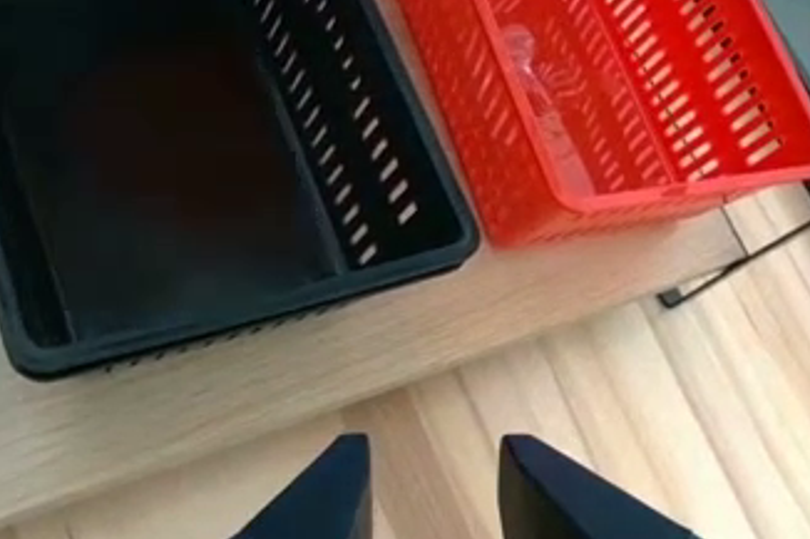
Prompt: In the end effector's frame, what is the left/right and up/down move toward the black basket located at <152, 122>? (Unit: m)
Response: The gripper should go 0.079 meters left and 0.026 meters up.

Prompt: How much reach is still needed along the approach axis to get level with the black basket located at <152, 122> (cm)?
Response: 16.5 centimeters ahead.

